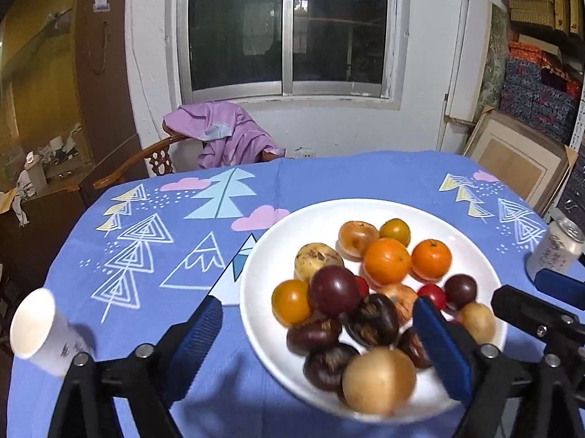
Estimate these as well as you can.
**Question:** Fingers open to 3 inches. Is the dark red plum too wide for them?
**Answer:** no

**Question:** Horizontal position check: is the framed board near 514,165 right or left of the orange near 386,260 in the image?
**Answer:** right

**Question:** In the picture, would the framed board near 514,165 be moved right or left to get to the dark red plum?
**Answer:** left

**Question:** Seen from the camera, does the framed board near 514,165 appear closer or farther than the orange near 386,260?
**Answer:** farther

